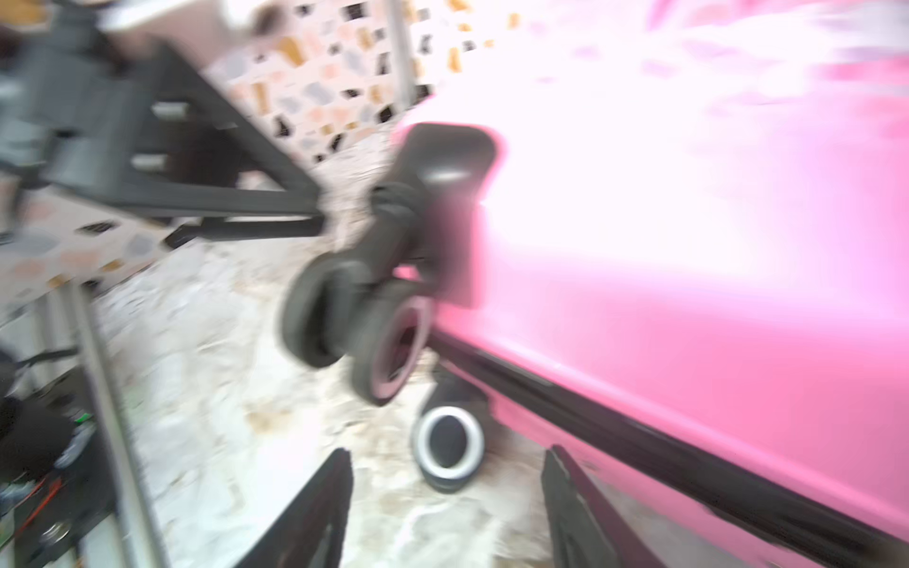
Let's figure out how wide the black wheel located at 452,424 is. I need it in m. Round it. Answer in JSON.
=> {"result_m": 0.05}
For this image, determine the depth of the black wheel located at 452,424. I need it in m. Round it. Answer in JSON.
=> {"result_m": 0.24}
